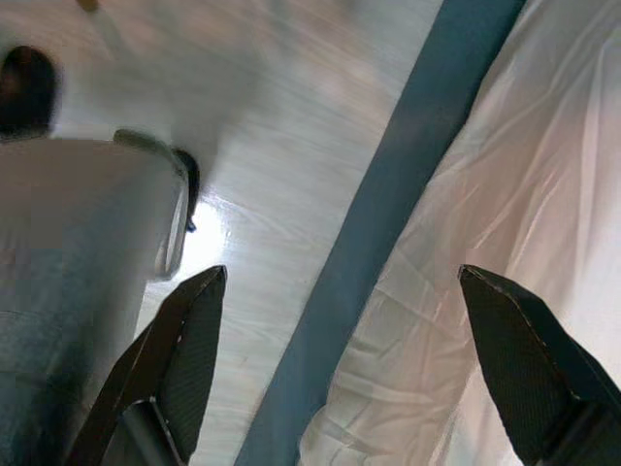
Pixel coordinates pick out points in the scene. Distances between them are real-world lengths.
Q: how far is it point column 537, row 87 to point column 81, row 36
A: It comes to 23.0 in.
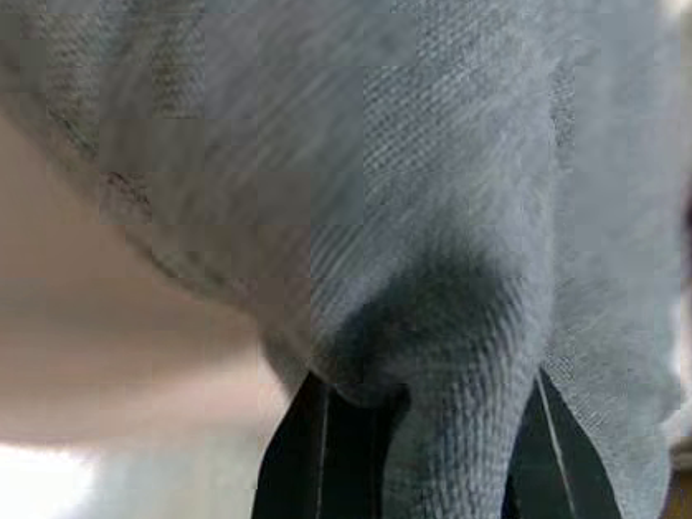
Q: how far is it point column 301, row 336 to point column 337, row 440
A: It comes to 0.5 in.
